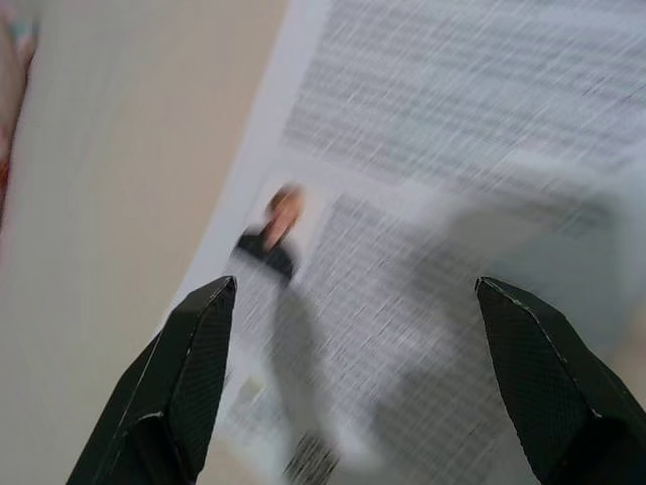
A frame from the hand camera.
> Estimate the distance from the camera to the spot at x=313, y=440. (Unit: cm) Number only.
12.8
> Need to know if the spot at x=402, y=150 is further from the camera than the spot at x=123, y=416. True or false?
True
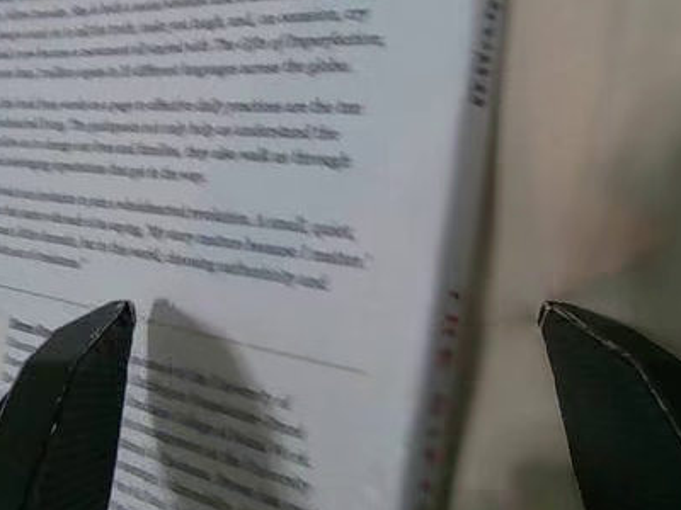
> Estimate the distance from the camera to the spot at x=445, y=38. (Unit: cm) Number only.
10.2
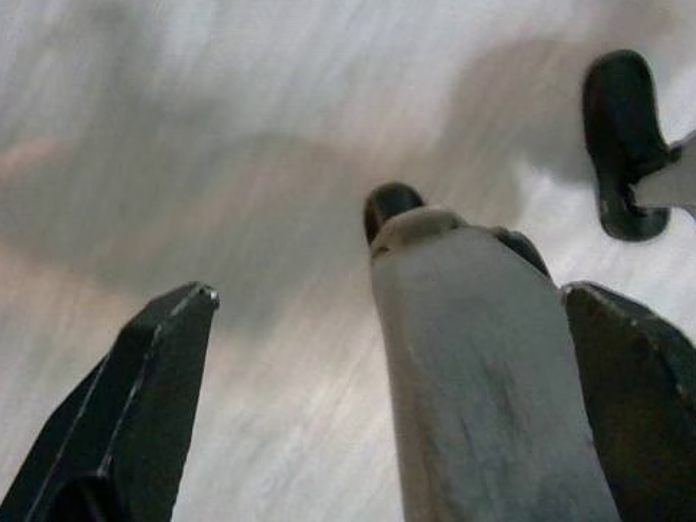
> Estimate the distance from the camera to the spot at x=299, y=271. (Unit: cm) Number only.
55.9
